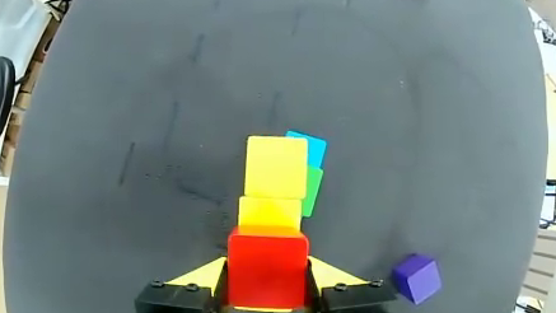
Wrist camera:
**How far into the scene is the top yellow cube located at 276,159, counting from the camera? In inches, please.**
About 5.3 in.

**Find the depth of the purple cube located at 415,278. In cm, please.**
The purple cube located at 415,278 sits about 18.1 cm away.

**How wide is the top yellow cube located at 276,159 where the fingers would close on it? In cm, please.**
My estimate is 3.0 cm.

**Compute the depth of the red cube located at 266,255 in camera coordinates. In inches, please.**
That's 4.1 in.

